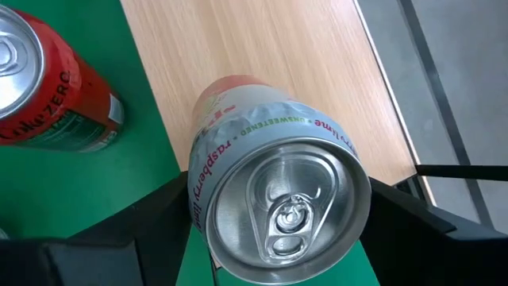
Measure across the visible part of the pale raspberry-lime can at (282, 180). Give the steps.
Real span ≈ 5.8 cm
Endpoints: (188, 180), (368, 180)
Span in the image = 368 - 188 = 180 px
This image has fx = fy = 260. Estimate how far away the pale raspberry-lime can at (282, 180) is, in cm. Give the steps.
Distance from the camera = focal length × real span / span in the image = 260 × 5.8 / 180 = 8.4 cm
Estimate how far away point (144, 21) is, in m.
0.195
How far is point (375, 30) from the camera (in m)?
1.256
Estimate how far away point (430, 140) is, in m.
1.264
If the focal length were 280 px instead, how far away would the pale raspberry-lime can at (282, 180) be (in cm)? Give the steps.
Distance from the camera = focal length × real span / span in the image = 280 × 5.8 / 180 = 9.0 cm
